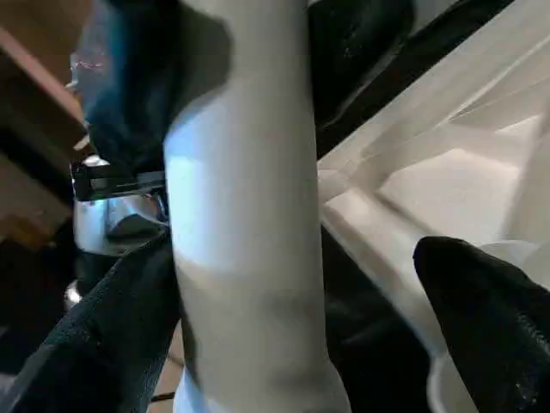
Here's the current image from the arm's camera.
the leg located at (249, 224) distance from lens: 6.8 cm
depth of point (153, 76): 6.5 cm
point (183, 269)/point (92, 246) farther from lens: point (92, 246)
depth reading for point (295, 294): 7.1 cm
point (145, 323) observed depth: 6.8 cm
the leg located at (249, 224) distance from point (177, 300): 2.8 cm
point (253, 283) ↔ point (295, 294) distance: 0.9 cm
